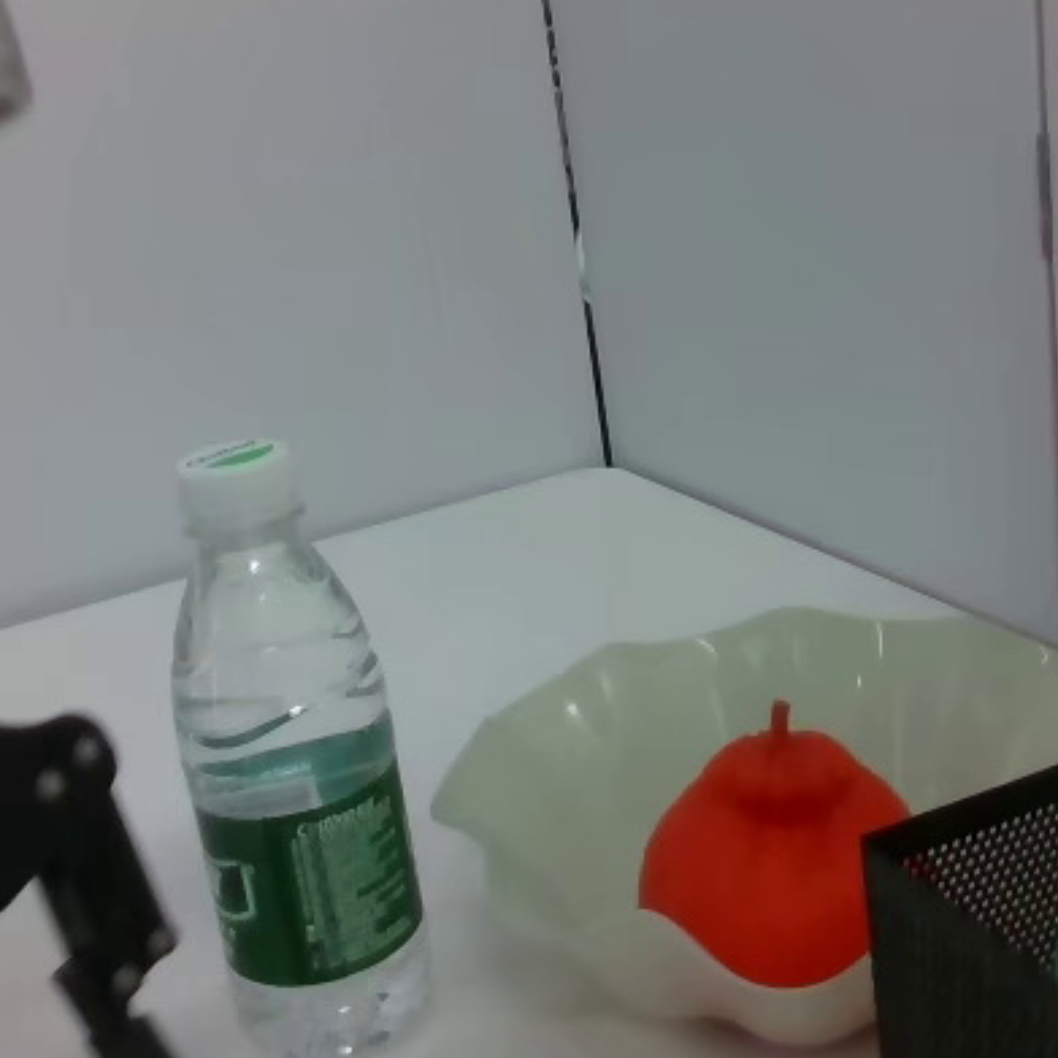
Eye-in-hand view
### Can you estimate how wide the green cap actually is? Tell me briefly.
Just about 3.1 cm.

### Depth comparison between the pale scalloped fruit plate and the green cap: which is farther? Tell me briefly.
The pale scalloped fruit plate.

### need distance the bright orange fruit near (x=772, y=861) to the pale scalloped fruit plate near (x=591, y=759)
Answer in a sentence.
I get 12.9 cm.

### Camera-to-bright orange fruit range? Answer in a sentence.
The depth is 45.1 cm.

